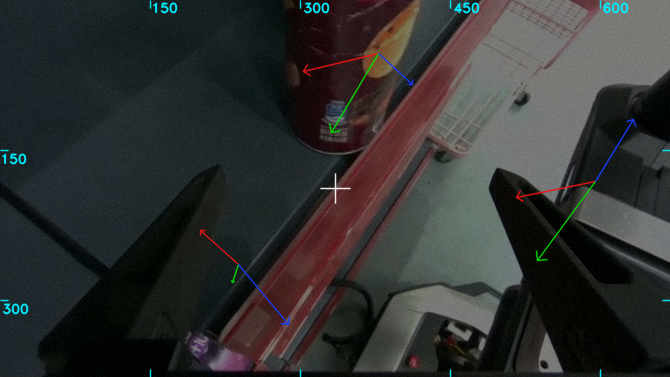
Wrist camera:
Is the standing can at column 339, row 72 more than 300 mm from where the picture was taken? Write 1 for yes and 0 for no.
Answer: 0
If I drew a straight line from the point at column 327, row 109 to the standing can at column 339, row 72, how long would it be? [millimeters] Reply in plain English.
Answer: They're about 27 mm apart.
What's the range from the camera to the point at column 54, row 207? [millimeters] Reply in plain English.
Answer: Estimated at 196 mm.
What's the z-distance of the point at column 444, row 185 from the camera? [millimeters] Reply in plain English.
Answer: It's 1310 mm away.
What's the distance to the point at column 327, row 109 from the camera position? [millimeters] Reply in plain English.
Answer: 189 mm from the camera.
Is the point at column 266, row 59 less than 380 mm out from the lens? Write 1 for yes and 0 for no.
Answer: 1
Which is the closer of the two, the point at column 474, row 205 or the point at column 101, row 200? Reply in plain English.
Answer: The point at column 101, row 200 is closer.
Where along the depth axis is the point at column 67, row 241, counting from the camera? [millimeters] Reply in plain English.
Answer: I'd say 189 mm.
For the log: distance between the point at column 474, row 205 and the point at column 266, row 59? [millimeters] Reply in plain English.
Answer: I get 1192 mm.
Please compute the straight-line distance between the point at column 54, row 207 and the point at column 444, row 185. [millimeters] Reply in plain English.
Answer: My estimate is 1256 mm.
